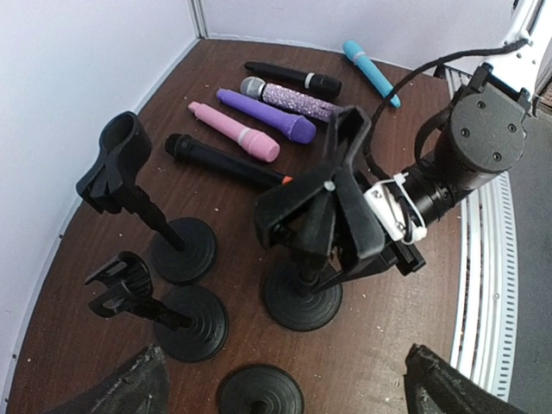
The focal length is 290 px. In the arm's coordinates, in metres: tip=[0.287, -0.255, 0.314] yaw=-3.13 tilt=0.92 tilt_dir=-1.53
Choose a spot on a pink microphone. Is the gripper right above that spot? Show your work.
Pink microphone: at (257, 144)
Going straight down, the gripper lands at: (295, 361)
Offset right in the picture ~ -0.060 m
Offset up in the picture ~ 0.336 m
Picture right, in the arm's axes = (cos(yaw), sin(yaw)) = (cos(-3.13), sin(-3.13)) = (-1.000, -0.012)
Picture up, in the arm's axes = (-sin(yaw), cos(yaw)) = (0.012, -1.000)
Move = offset right * picture right + offset up * picture up = -0.060 * (-1.000, -0.012) + 0.336 * (0.012, -1.000) = (0.064, -0.335) m
New position = tip + move = (0.287, -0.255) + (0.064, -0.335) = (0.351, -0.590) m
Distance to move = sqrt(0.064**2 + (-0.335)**2) = 0.341 m
Lined up (within 0.02 m)? 0.341 >= 0.02, so no
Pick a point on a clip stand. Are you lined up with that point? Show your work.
Clip stand: at (185, 241)
Going straight down, the gripper lands at: (295, 361)
Offset right in the picture ~ -0.166 m
Offset up in the picture ~ 0.167 m
Picture right, in the arm's axes = (cos(yaw), sin(yaw)) = (cos(-3.13), sin(-3.13)) = (-1.000, -0.012)
Picture up, in the arm's axes = (-sin(yaw), cos(yaw)) = (0.012, -1.000)
Move = offset right * picture right + offset up * picture up = -0.166 * (-1.000, -0.012) + 0.167 * (0.012, -1.000) = (0.168, -0.165) m
New position = tip + move = (0.287, -0.255) + (0.168, -0.165) = (0.455, -0.420) m
Distance to move = sqrt(0.168**2 + (-0.165)**2) = 0.235 m
Lined up (within 0.02 m)? 0.235 >= 0.02, so no
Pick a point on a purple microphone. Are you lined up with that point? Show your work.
Purple microphone: at (296, 127)
Going straight down, the gripper lands at: (295, 361)
Offset right in the picture ~ 0.006 m
Offset up in the picture ~ 0.370 m
Picture right, in the arm's axes = (cos(yaw), sin(yaw)) = (cos(-3.13), sin(-3.13)) = (-1.000, -0.012)
Picture up, in the arm's axes = (-sin(yaw), cos(yaw)) = (0.012, -1.000)
Move = offset right * picture right + offset up * picture up = 0.006 * (-1.000, -0.012) + 0.370 * (0.012, -1.000) = (-0.002, -0.370) m
New position = tip + move = (0.287, -0.255) + (-0.002, -0.370) = (0.285, -0.625) m
Distance to move = sqrt((-0.002)**2 + (-0.370)**2) = 0.370 m
Lined up (within 0.02 m)? 0.370 >= 0.02, so no
